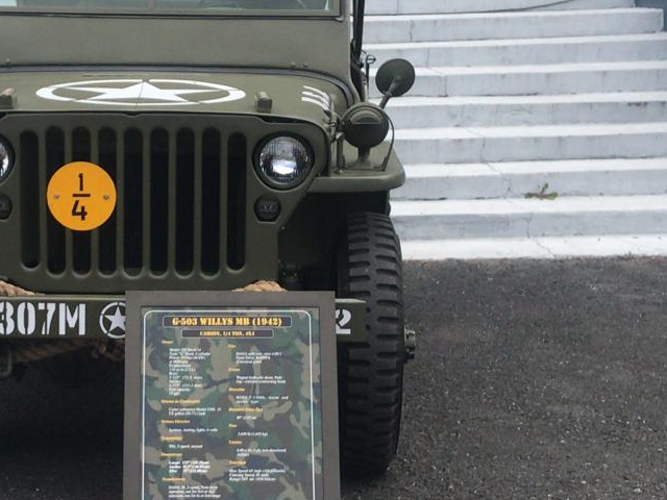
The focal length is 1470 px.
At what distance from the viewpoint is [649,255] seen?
28.5ft

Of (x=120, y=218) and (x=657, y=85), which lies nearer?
(x=120, y=218)

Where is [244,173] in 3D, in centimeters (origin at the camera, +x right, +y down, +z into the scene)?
(-29, -25, 480)

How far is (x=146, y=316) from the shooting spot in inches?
177

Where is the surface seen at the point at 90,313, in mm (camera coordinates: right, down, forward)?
(-758, 197, 4533)

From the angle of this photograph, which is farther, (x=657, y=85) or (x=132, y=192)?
(x=657, y=85)

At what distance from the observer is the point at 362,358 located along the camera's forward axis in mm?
4730

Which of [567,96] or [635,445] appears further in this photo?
[567,96]

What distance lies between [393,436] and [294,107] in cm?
117

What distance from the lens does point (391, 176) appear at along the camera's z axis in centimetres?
497

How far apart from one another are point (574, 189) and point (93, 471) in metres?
5.13

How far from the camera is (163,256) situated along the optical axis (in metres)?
5.00

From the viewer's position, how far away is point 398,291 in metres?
4.86

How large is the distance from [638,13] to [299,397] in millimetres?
7856

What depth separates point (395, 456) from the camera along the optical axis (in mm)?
5431

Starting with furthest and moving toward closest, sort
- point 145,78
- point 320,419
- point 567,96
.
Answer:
point 567,96 → point 145,78 → point 320,419

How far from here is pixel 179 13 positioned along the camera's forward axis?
5.71 m

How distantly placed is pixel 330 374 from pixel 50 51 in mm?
1935

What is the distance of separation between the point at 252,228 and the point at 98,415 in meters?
1.47

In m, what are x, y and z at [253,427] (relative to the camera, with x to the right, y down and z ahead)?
(-0.24, 0.54, 4.46)

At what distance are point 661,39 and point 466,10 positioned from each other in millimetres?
1544

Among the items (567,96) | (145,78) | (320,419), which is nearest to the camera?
(320,419)

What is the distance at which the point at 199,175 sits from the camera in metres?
4.69
